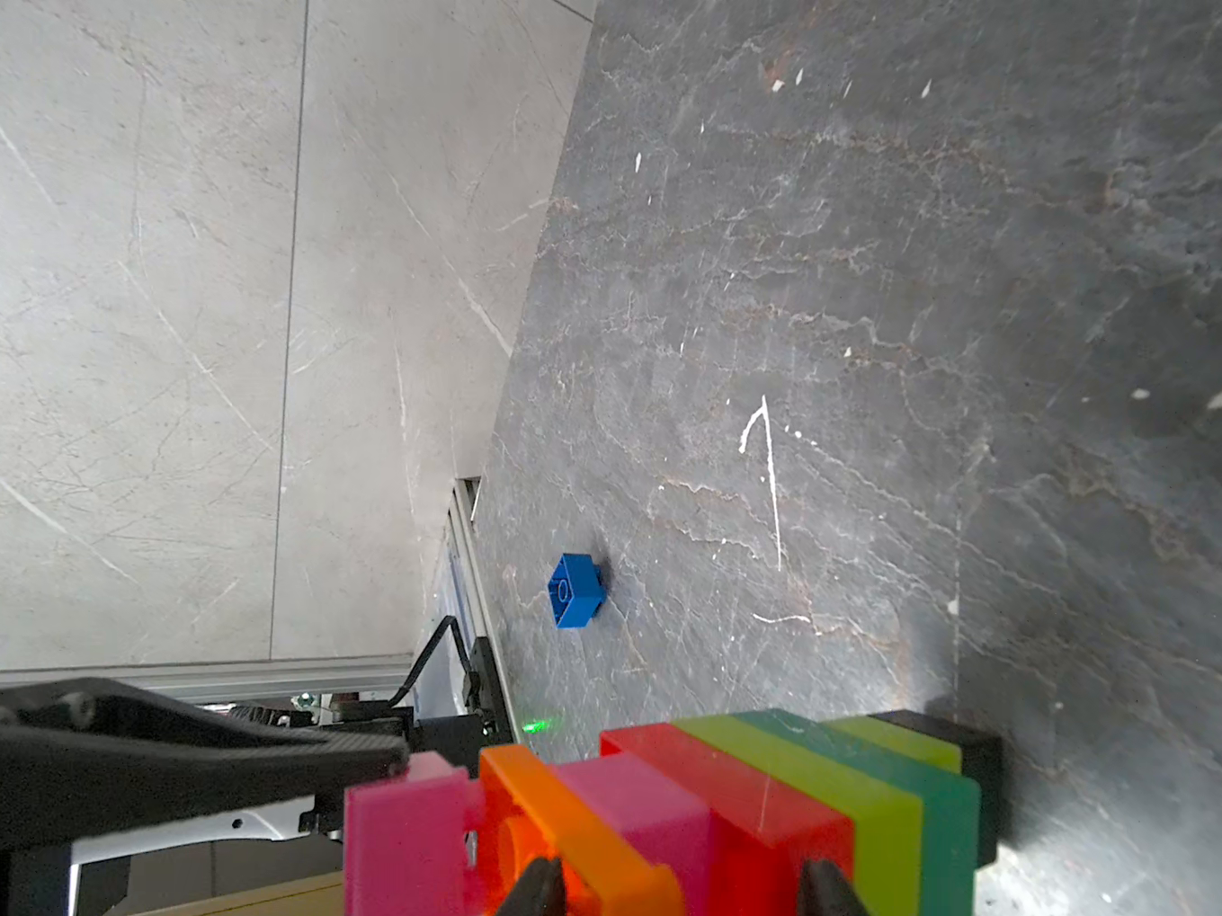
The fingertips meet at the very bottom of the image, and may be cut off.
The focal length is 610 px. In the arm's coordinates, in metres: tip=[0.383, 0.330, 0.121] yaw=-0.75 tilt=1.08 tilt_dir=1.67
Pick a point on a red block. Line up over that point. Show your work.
Red block: pixel (790, 820)
Spot straight below the gripper: (695, 885)
Error right in the picture ≈ -0.008 m (as if seen from straight overhead; perspective puts the point's pixel right of the landing spot)
Error up in the picture ≈ 0.004 m
Picture right, in the arm's axes = (cos(yaw), sin(yaw)) = (cos(-0.75), sin(-0.75)) = (0.732, -0.682)
Picture up, in the arm's axes = (-sin(yaw), cos(yaw)) = (0.682, 0.732)
Move = error right × picture right + error up × picture up = -0.008 × (0.732, -0.682) + 0.004 × (0.682, 0.732) = (-0.003, 0.008) m
Target = tip + move = (0.383, 0.330) + (-0.003, 0.008) = (0.380, 0.338) m
Length of the move = √((-0.003)² + 0.008²) = 0.009 m
Lined up already (within 0.02 m)? 0.009 < 0.02, so yes
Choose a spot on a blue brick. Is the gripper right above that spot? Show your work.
Blue brick: pixel (575, 591)
Spot straight below the gripper: (695, 885)
Error right in the picture ≈ -0.252 m
Error up in the picture ≈ 0.064 m
Picture right, in the arm's axes = (cos(yaw), sin(yaw)) = (cos(-0.75), sin(-0.75)) = (0.732, -0.682)
Picture up, in the arm's axes = (-sin(yaw), cos(yaw)) = (0.682, 0.732)
Move = error right × picture right + error up × picture up = -0.252 × (0.732, -0.682) + 0.064 × (0.682, 0.732) = (-0.141, 0.219) m
Target = tip + move = (0.383, 0.330) + (-0.141, 0.219) = (0.242, 0.549) m
Length of the move = √((-0.141)² + 0.219²) = 0.260 m
Lined up (within 0.02 m)? 0.260 ≥ 0.02, so no
